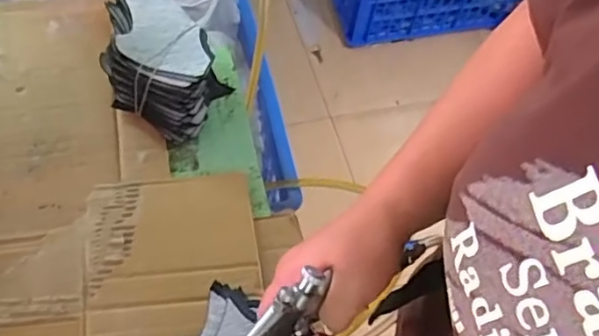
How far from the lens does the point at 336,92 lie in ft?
5.654

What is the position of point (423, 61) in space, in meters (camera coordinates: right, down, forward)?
(0.347, -0.307, 1.829)

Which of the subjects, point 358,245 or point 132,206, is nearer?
point 358,245

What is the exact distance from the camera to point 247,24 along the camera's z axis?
45.08 inches

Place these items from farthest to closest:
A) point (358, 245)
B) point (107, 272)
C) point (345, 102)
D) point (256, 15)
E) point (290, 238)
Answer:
point (345, 102) > point (256, 15) > point (290, 238) > point (107, 272) > point (358, 245)

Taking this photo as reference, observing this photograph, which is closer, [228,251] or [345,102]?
[228,251]

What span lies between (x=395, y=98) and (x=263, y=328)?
143.0cm

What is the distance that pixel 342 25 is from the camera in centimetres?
191.1

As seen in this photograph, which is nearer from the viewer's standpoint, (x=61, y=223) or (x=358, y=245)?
(x=358, y=245)

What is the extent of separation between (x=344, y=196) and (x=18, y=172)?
446 mm

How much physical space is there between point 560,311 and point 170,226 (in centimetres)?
42.9

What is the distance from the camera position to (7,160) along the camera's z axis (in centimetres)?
63.4

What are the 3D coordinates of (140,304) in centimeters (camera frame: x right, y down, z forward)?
(-15.8, 13.6, 55.9)

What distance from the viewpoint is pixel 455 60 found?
182.4 centimetres

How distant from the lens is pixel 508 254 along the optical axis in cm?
27.6

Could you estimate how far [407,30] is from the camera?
1.829 m

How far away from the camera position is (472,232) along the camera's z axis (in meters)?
0.296

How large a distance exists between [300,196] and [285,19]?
1.070 metres

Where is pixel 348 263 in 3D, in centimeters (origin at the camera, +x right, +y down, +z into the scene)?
(3.0, 6.3, 39.2)

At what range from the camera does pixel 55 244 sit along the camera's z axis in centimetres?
58.1

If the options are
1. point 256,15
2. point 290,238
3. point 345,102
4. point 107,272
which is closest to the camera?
point 107,272

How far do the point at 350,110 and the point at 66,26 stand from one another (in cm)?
104.1

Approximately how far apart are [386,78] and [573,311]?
1572 millimetres
